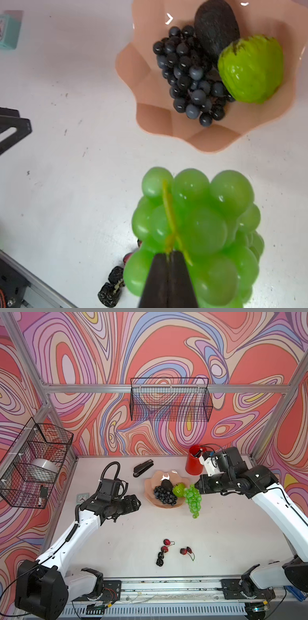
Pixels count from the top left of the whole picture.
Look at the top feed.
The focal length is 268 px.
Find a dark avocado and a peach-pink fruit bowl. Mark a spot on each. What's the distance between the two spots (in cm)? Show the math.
Dark avocado: pixel (215, 24), depth ≈ 34.4 cm
Peach-pink fruit bowl: pixel (161, 120), depth ≈ 36.7 cm
Difference in the image plane ≈ 13.5 cm
Depth difference = 36.7 - 34.4 = 2.3 cm
Distance = sqrt(difference in the image plane^2 + depth difference^2) = sqrt(13.5^2 + 2.3^2) = 13.7 cm
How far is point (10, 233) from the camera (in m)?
0.499
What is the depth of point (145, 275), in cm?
11.0
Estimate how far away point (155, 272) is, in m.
0.081
